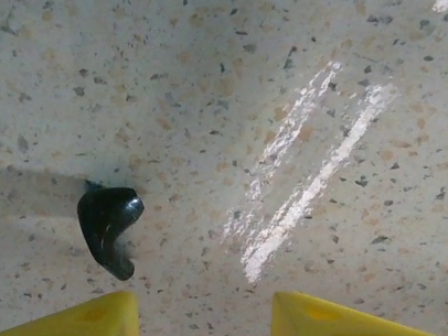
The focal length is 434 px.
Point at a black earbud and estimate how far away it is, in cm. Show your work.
Position in the image: (109, 227)
Opposite edges: (101, 265), (114, 187)
Size in the image = sqrt((114 - 101)^2 + (265 - 187)^2) = 79 px
True size: about 2.1 cm
Distance = focal length * true size / size in the image = 434 * 2.1 / 79 = 11.5 cm
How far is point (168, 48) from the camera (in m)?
0.095
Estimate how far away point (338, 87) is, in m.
0.102
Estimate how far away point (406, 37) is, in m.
0.096
